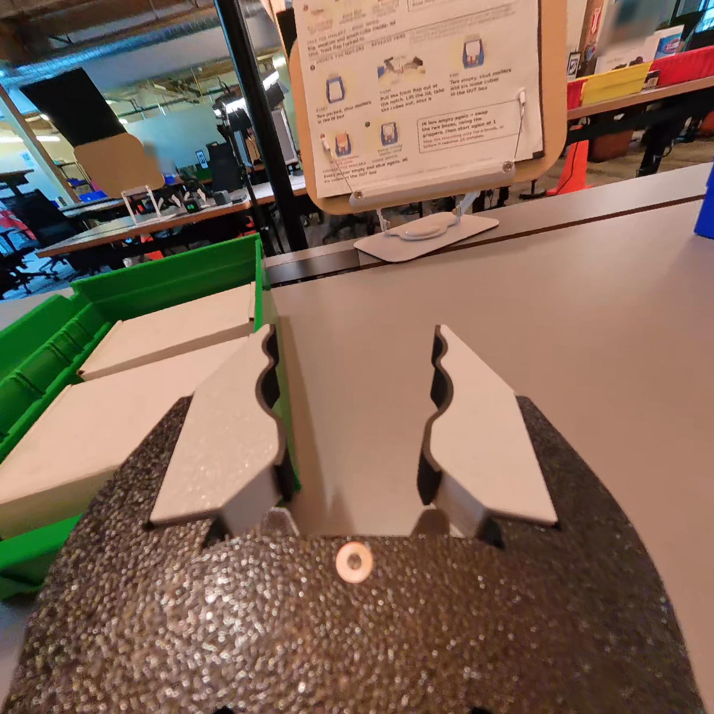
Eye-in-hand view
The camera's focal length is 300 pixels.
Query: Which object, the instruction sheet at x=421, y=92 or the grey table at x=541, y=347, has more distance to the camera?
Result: The instruction sheet
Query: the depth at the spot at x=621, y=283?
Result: About 30.8 cm
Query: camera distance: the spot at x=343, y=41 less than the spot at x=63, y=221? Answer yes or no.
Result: Yes
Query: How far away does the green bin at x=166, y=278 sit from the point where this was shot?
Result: About 35.1 cm
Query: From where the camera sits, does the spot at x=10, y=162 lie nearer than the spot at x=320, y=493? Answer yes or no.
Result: No
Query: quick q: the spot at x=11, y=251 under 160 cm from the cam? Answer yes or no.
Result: No
